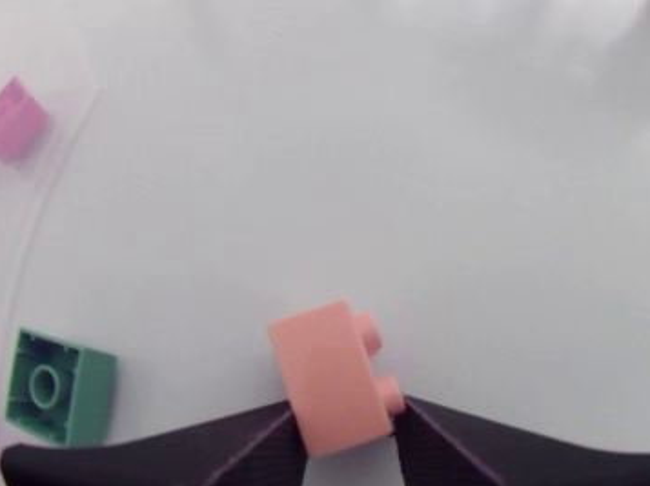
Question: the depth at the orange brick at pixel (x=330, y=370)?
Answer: approx. 8.8 cm

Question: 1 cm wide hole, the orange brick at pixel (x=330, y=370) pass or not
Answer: no

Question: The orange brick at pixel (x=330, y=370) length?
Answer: approx. 3.2 cm

